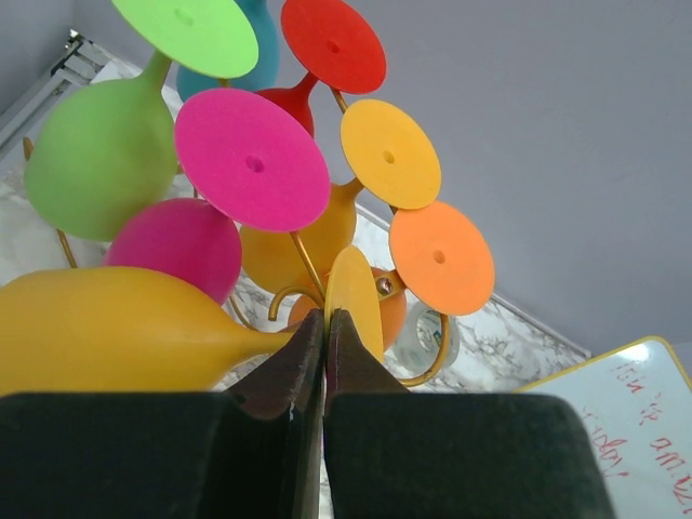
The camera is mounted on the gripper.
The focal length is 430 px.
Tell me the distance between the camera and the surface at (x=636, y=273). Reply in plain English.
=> It's roughly 71.7 cm from the lens.
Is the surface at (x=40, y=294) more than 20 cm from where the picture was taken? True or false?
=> False.
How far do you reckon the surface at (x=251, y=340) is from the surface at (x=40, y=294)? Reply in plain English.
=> roughly 7.9 cm
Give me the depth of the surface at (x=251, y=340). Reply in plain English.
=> I'd estimate 17.1 cm.
